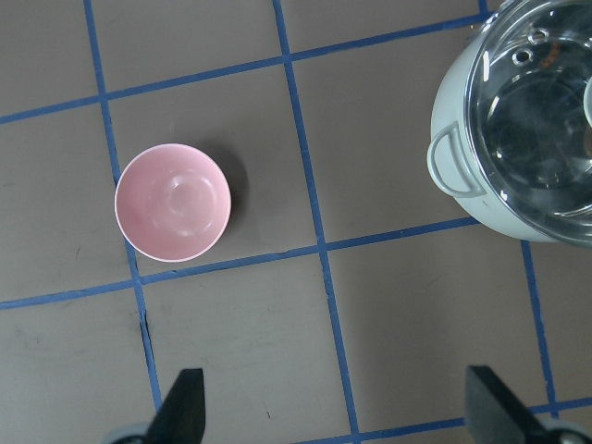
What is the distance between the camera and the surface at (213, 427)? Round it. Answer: 54 cm
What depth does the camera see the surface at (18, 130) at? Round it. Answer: 56 cm
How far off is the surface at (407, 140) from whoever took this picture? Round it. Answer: 52 cm
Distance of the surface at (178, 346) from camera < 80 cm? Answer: yes
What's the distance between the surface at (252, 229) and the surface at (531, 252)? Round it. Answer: 34 cm
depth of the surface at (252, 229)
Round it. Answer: 54 cm
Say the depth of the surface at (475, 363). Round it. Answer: 52 cm
